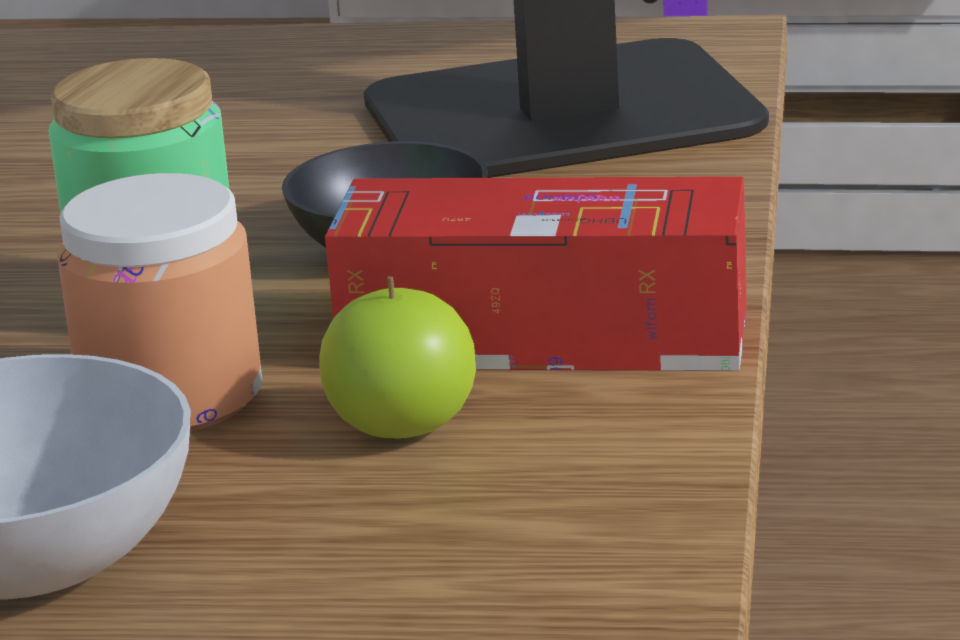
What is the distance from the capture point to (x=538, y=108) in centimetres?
153.0

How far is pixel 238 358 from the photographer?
1.212 meters

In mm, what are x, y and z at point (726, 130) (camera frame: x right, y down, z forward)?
(144, -111, 1506)

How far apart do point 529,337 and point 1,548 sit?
0.315 meters

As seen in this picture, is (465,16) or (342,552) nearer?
(342,552)

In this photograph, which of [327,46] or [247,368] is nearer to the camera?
[247,368]

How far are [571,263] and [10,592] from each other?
1.050 ft

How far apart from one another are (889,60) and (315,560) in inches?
86.69

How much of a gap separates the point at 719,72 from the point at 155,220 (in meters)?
0.512

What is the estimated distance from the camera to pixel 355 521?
1.126 m

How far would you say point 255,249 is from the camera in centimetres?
140.8

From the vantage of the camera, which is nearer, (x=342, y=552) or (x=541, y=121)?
(x=342, y=552)

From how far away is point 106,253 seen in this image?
1.174m

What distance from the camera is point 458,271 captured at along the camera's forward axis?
4.046ft

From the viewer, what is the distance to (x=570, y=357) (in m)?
1.244

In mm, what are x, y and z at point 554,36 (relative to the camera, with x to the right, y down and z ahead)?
(44, -167, 1514)

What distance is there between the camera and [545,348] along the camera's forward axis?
124.4 cm
